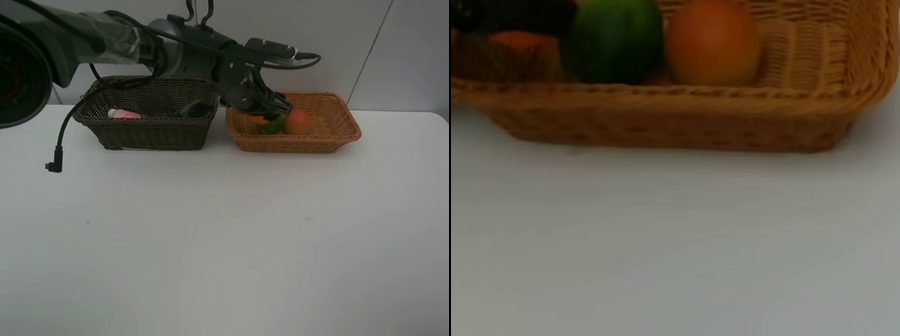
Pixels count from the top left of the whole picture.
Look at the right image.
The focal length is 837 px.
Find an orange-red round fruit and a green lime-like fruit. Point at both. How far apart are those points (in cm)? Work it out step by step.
Orange-red round fruit: pixel (712, 39), depth ≈ 55.1 cm
Green lime-like fruit: pixel (615, 30), depth ≈ 55.1 cm
Difference in the image plane ≈ 6.3 cm
Depth difference = 55.1 - 55.1 = 0.0 cm
Total distance = √(difference in the image plane² + depth difference²) = √(6.3² + 0.0²) = 6.3 cm
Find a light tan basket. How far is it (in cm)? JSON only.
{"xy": [688, 126], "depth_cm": 52.2}
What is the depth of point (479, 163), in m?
0.55
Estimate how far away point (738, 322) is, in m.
0.46
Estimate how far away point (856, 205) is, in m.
0.52
